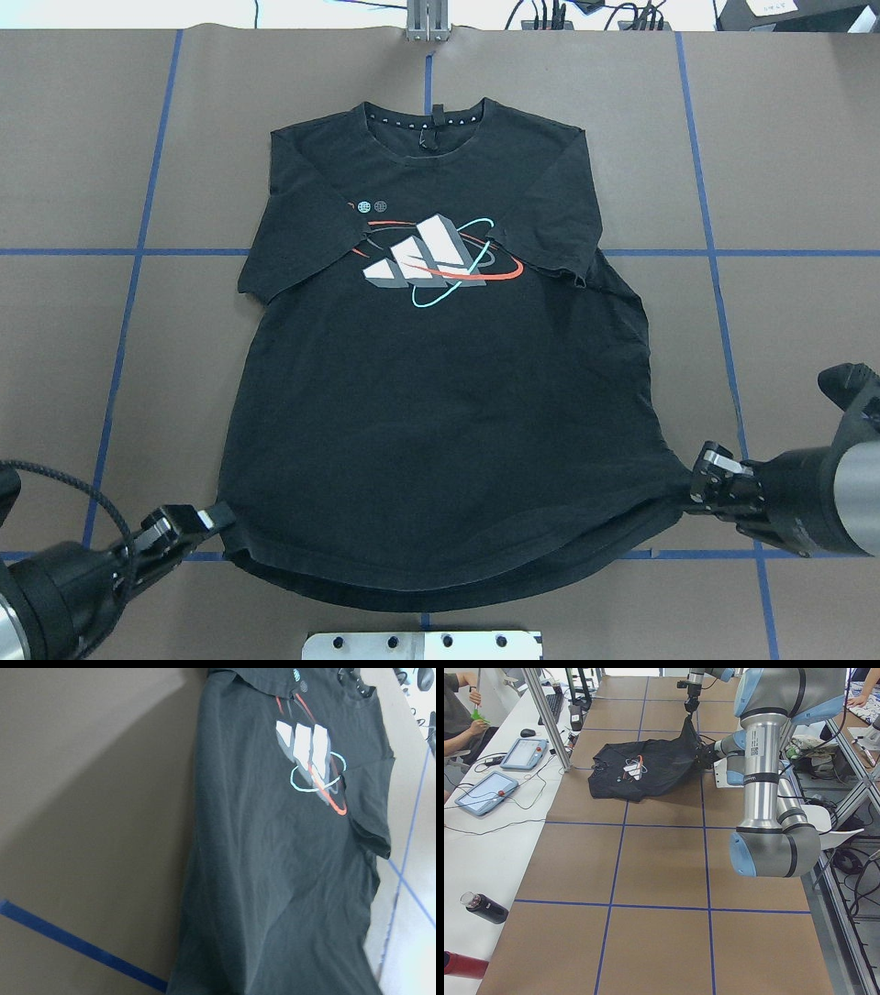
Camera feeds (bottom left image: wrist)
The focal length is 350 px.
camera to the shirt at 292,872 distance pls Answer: Around 46.4 centimeters.
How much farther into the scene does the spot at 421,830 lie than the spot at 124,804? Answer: Around 49.9 centimeters.
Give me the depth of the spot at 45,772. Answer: Around 29.3 centimeters.
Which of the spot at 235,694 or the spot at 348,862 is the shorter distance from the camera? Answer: The spot at 235,694.
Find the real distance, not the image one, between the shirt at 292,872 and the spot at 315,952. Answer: Around 11.5 centimeters.
